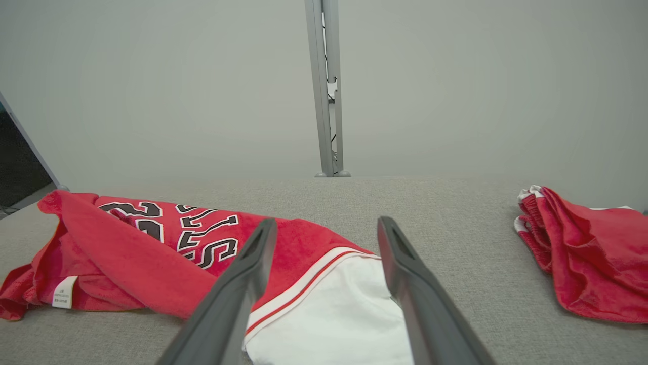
Taking depth into account, the point at (212, 43) and the point at (571, 62) are 851 mm apart.
Taking depth into account, the point at (152, 64) and the point at (575, 158) are 1161 mm apart.
Between the point at (571, 62) and the point at (374, 270), the nearer to the camera turns out to be the point at (374, 270).
